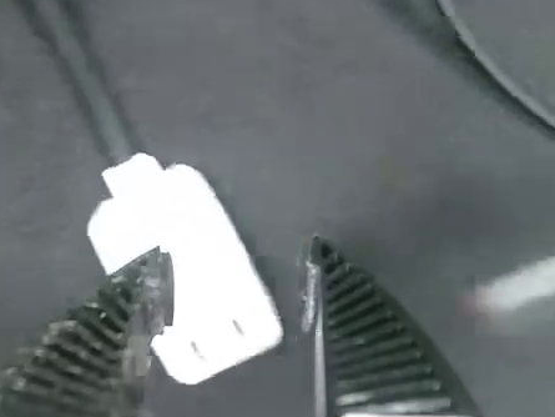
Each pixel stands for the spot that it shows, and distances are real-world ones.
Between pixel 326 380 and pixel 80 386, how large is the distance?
3.8cm

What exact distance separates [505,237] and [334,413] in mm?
105

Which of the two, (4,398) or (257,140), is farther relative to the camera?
(257,140)

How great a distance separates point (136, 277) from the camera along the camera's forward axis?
0.366ft

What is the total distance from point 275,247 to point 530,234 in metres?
0.07

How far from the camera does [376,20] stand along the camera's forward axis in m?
0.14

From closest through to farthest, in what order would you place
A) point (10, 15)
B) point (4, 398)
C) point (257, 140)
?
1. point (4, 398)
2. point (10, 15)
3. point (257, 140)

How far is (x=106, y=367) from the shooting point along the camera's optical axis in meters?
0.09

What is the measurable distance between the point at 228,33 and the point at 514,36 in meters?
0.07

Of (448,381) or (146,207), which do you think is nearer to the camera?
(448,381)

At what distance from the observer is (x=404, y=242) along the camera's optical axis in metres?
0.17

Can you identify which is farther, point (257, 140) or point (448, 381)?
point (257, 140)

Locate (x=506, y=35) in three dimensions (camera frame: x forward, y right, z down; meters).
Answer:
(0.146, 0.057, -0.043)

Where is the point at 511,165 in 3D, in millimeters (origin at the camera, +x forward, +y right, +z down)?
(160, 63, -12)

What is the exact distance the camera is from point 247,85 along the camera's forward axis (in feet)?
0.46

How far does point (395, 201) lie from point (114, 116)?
0.08 meters

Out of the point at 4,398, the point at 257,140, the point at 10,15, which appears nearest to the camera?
the point at 4,398

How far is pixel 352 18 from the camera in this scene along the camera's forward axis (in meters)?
0.14

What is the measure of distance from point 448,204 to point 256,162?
0.185ft

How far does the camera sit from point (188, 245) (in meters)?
0.14

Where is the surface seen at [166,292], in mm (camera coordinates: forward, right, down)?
(117, -23, 17)

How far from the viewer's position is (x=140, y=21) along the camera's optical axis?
0.426 ft

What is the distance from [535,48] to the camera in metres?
0.15
